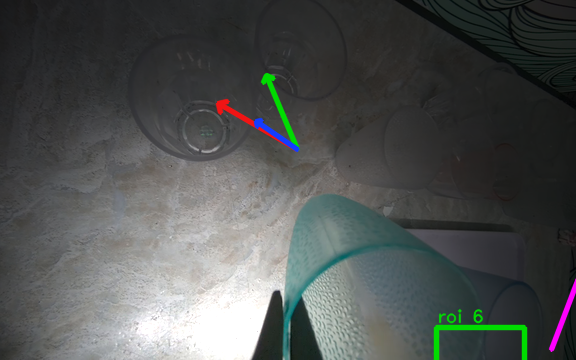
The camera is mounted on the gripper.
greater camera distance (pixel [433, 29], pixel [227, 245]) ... Pixel [433, 29].
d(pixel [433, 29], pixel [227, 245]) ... 465 millimetres.
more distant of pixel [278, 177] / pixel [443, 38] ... Pixel [443, 38].
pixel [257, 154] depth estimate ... 248 millimetres.
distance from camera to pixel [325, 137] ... 278 millimetres.
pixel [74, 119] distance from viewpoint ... 194 millimetres.
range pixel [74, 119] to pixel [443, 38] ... 538 millimetres.
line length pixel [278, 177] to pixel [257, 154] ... 37 millimetres.
